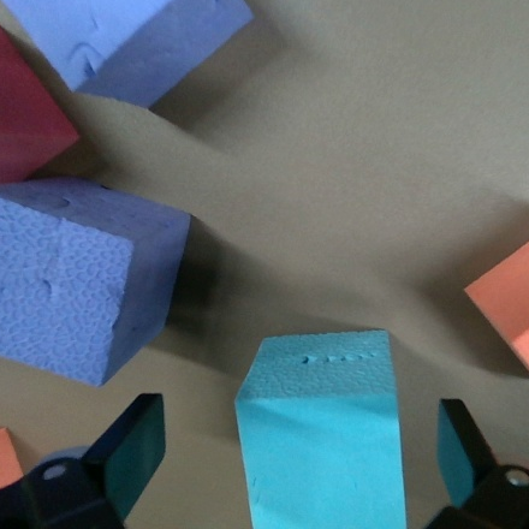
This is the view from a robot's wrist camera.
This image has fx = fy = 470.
Prompt: Report fingertip-to-blue block seen at column 321, row 433 range. Tell me briefly.
Response: About 0.010 m.

